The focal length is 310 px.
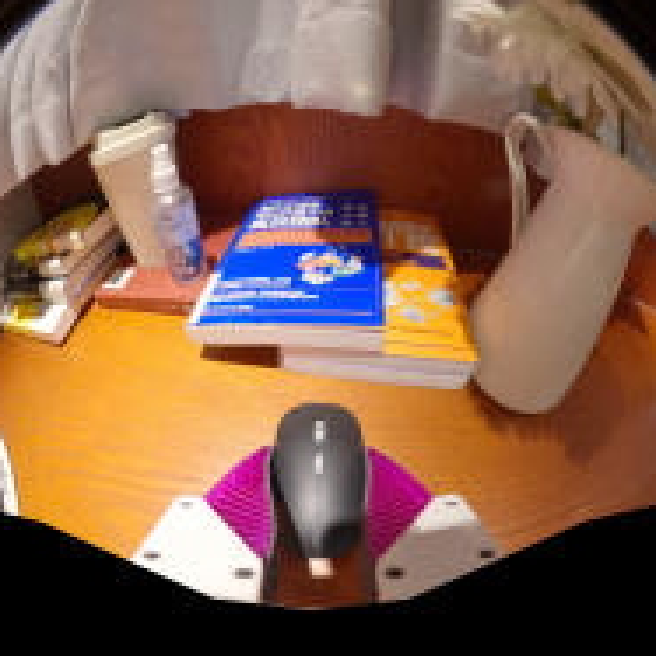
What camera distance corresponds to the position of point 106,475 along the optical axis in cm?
16.9

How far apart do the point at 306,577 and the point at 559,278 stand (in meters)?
0.244

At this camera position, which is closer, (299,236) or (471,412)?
(471,412)

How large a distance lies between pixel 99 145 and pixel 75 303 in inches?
7.20

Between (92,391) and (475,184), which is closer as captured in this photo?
(92,391)

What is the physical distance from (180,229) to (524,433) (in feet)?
1.108

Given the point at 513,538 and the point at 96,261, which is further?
the point at 96,261

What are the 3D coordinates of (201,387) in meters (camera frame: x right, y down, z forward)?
(-0.101, 0.048, 0.230)

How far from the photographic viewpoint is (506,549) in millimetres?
143

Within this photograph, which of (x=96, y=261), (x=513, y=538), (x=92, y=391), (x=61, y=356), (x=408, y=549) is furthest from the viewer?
(x=96, y=261)

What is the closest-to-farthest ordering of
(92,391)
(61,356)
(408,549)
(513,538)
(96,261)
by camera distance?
1. (408,549)
2. (513,538)
3. (92,391)
4. (61,356)
5. (96,261)

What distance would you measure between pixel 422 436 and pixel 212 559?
0.178m

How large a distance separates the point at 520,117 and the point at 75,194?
1.935 feet

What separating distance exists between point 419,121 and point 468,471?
33.1cm

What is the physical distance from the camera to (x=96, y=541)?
129mm

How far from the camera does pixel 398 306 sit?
0.786ft

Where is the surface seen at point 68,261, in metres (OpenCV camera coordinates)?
(-0.282, -0.075, 0.237)

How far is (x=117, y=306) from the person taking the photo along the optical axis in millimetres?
282

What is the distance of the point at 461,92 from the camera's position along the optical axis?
15.9 cm

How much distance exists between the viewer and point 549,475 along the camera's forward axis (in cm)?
17.7

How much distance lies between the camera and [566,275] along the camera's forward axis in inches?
5.74

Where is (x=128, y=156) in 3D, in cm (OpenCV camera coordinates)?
(-16.9, -14.9, 18.9)

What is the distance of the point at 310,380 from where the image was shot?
0.238m
